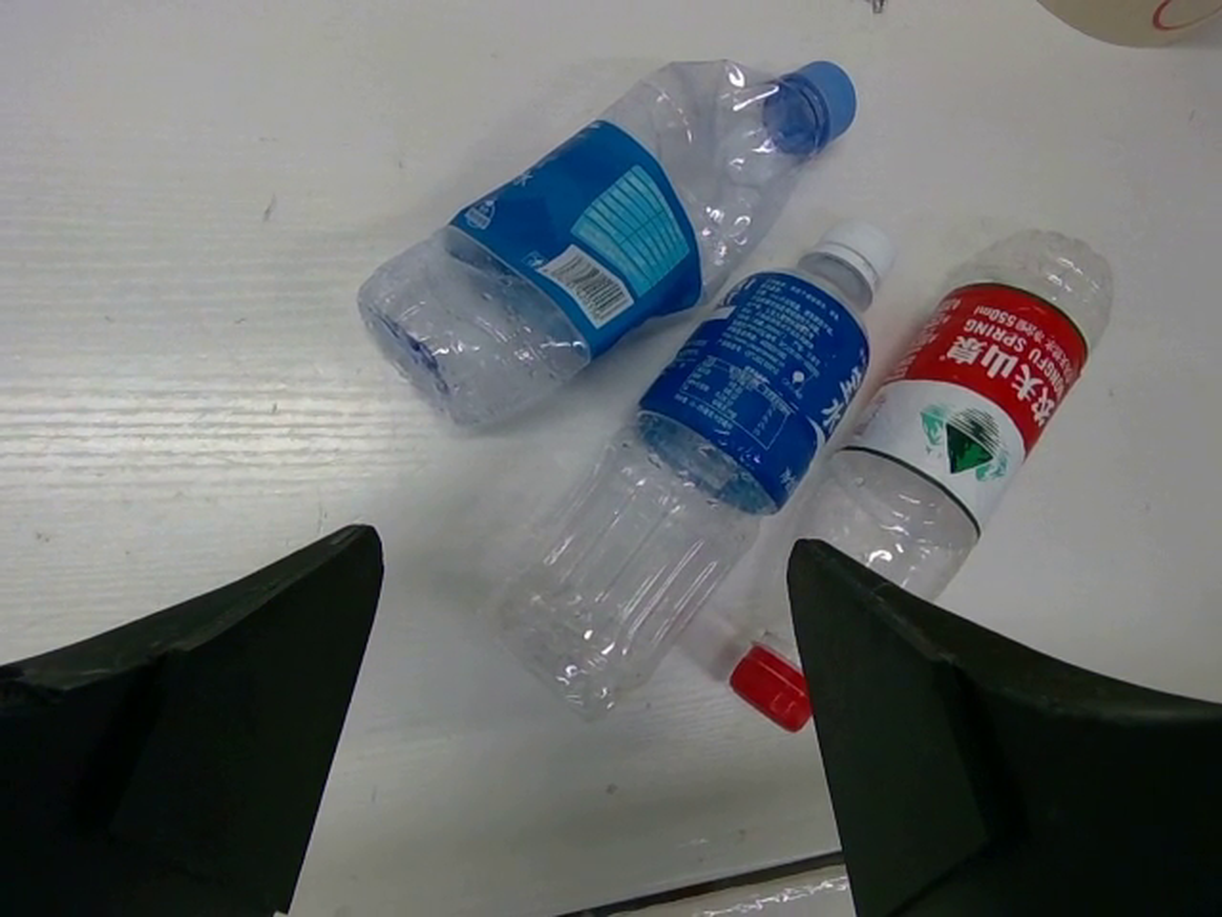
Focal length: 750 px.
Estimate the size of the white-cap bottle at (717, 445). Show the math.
Physical size ≈ 20.7 cm
Edge pixels: (539, 672), (882, 235)
Size in the image = sqrt((882 - 539)^2 + (672 - 235)^2) = 556 px
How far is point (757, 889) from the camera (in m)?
0.310
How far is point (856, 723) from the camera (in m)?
0.109
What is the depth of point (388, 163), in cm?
27.6
